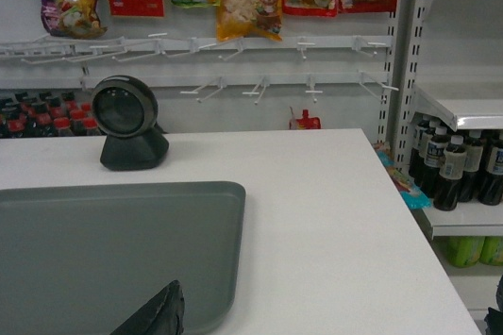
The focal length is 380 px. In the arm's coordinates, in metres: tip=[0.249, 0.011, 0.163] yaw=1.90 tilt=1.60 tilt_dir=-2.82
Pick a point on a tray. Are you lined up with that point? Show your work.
Tray: pixel (84, 253)
Where the gripper would land if lowered straight down: below the image
Gap right in the image ≈ -0.249 m
Gap up in the image ≈ 0.249 m
Image right, in the arm's axes = (cos(yaw), sin(yaw)) = (cos(1.90), sin(1.90)) = (-0.323, 0.946)
Image up, in the arm's axes = (-sin(yaw), cos(yaw)) = (-0.946, -0.323)
Move = gap right × image right + gap up × image up = -0.249 × (-0.323, 0.946) + 0.249 × (-0.946, -0.323) = (-0.155, -0.316) m
New position = tip + move = (0.249, 0.011) + (-0.155, -0.316) = (0.094, -0.305) m
Length of the move = √((-0.155)² + (-0.316)²) = 0.352 m
Lined up (within 0.02 m)? 0.352 ≥ 0.02, so no
